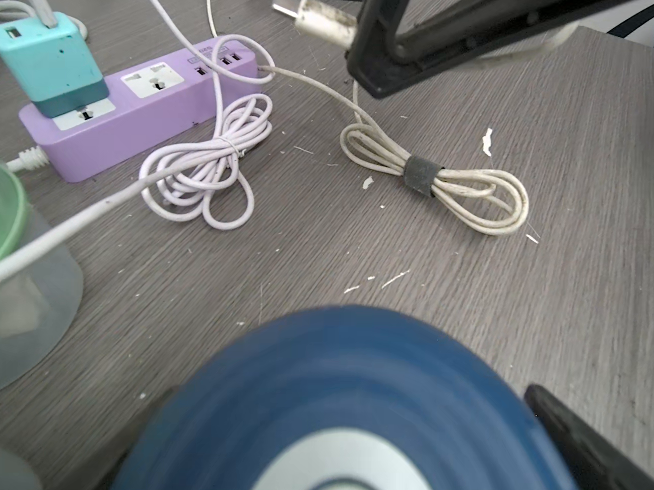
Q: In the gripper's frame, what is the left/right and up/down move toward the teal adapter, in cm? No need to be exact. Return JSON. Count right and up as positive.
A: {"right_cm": -18, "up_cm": 7}
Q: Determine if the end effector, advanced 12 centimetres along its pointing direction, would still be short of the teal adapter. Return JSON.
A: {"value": true}
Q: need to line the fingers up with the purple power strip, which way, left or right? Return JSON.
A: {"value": "left"}
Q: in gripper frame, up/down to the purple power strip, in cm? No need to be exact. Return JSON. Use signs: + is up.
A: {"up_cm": 5}
